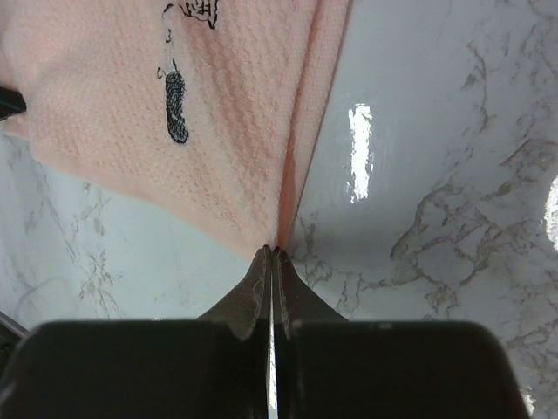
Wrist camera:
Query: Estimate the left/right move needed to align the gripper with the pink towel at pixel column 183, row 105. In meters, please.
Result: 0.039 to the left
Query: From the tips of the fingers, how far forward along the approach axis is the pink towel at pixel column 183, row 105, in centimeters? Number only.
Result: 5.2
